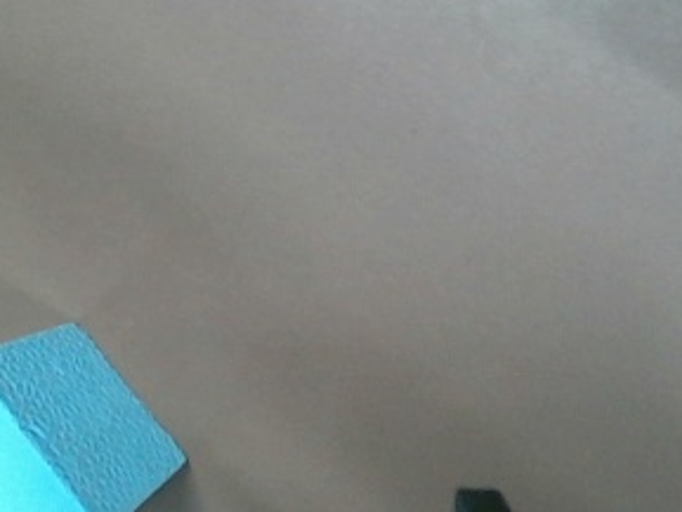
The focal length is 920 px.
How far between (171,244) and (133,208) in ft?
0.06

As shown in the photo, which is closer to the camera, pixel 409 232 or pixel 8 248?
pixel 409 232

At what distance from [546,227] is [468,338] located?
0.130 feet

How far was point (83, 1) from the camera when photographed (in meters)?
0.29

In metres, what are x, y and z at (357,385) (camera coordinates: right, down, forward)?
(0.004, 0.039, 0.287)

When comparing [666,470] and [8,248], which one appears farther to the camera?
[8,248]

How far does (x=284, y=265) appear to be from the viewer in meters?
0.29

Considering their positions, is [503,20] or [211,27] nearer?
[503,20]

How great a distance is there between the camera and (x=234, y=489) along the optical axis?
0.30m

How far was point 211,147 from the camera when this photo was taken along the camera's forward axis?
11.39 inches

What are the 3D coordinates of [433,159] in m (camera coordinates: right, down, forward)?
(0.027, -0.029, 0.274)

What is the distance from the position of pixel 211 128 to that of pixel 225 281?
0.05 meters

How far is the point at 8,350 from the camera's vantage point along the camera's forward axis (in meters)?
0.27

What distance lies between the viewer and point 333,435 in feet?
0.95

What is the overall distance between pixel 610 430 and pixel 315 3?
0.15m

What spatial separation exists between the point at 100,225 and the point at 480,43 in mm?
136

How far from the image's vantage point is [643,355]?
0.873 ft

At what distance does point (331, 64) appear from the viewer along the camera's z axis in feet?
0.91

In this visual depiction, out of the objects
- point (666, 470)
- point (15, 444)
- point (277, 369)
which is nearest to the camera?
point (15, 444)

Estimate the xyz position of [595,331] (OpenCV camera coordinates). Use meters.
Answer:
(0.071, 0.021, 0.268)

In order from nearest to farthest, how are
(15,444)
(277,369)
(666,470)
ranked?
(15,444) → (666,470) → (277,369)

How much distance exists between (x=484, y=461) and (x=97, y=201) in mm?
147

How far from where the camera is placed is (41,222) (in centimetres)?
30.7
